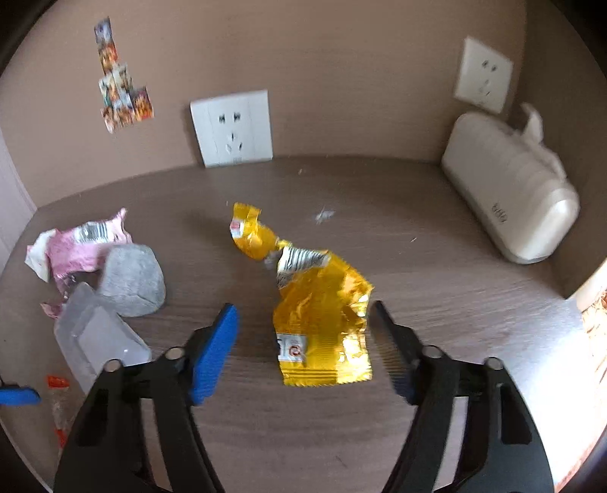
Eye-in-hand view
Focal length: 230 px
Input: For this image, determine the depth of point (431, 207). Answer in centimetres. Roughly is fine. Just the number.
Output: 21
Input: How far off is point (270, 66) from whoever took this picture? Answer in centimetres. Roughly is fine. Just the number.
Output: 18
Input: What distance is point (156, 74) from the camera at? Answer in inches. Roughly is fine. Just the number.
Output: 6
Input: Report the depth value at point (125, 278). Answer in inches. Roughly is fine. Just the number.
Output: 5
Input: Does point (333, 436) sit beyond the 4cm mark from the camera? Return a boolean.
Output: true
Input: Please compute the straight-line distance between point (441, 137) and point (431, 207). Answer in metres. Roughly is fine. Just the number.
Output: 0.11
